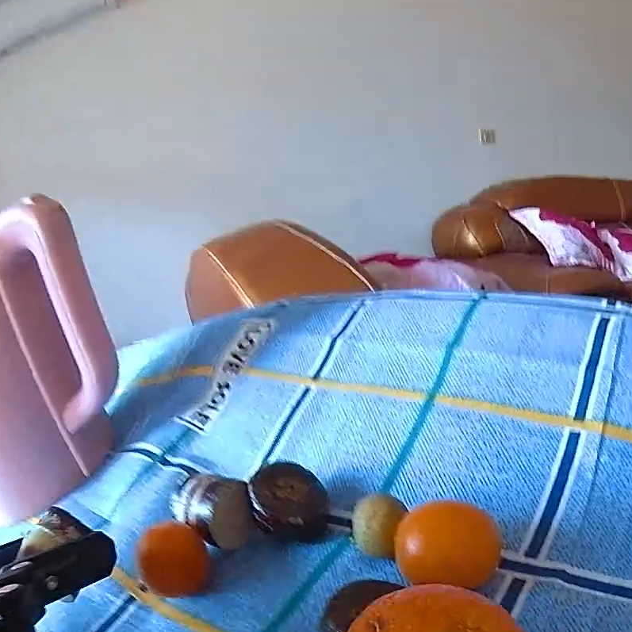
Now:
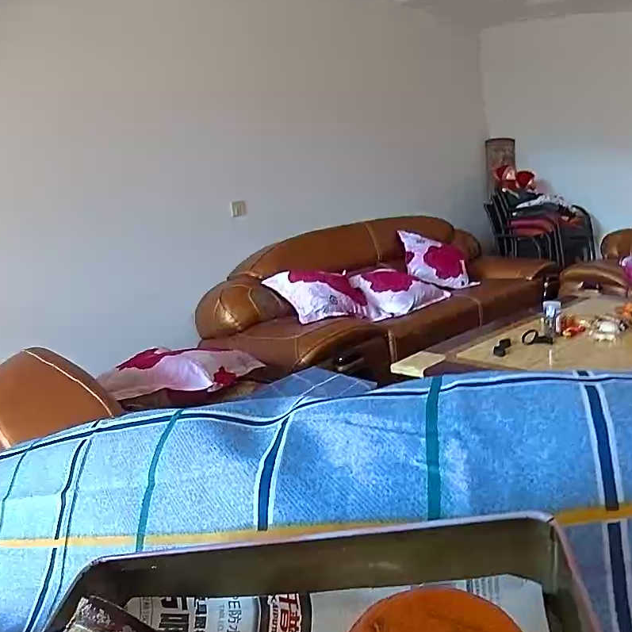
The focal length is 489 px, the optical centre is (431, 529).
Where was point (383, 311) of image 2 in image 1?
[629, 272]
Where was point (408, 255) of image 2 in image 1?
out of view
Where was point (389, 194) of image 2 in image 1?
out of view
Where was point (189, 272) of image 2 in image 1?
[432, 187]
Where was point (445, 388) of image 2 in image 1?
out of view
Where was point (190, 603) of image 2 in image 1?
out of view
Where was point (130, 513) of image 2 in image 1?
out of view
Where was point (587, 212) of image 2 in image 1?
out of view
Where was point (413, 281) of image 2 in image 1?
out of view
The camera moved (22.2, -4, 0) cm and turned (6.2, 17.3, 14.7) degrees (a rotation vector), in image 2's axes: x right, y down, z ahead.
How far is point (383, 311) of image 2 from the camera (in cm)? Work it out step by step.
Same point in image 1: (629, 272)
Lens distortion: too large to triangulate
Depth by eye ≈ 212.3 cm
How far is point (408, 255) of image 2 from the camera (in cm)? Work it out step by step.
Same point in image 1: out of view, so can't triangulate
Depth by eye ≈ 255.2 cm
